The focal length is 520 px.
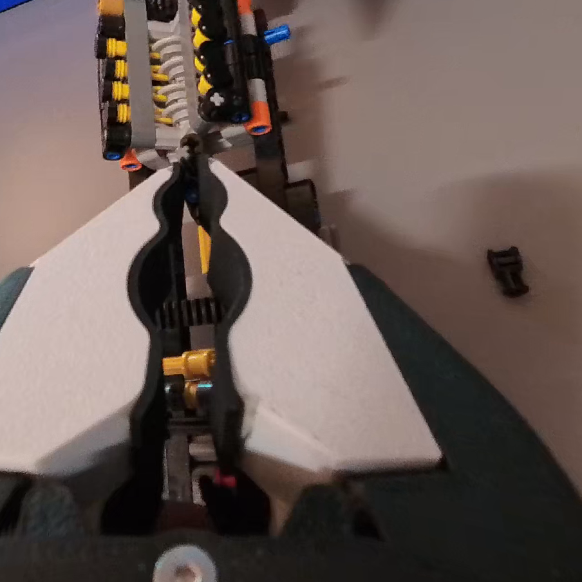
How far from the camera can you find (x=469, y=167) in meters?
0.205

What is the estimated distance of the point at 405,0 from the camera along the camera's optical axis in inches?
9.85

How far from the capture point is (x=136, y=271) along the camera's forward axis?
0.296ft

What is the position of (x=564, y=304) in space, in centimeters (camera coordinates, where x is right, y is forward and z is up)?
(7.9, 18.0, -0.1)

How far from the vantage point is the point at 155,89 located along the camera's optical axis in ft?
0.511

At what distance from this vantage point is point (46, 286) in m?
0.084

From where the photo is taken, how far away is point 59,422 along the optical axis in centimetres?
6.6

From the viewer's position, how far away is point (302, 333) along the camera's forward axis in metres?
0.084

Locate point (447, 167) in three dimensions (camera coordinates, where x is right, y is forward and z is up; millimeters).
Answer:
(56, 207, 49)

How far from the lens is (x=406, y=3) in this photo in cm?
24.9

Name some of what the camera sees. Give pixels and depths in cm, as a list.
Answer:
- grey table (541,103): 21.1 cm
- lego assembly (177,72): 15.6 cm
- black clip (507,272): 18.0 cm
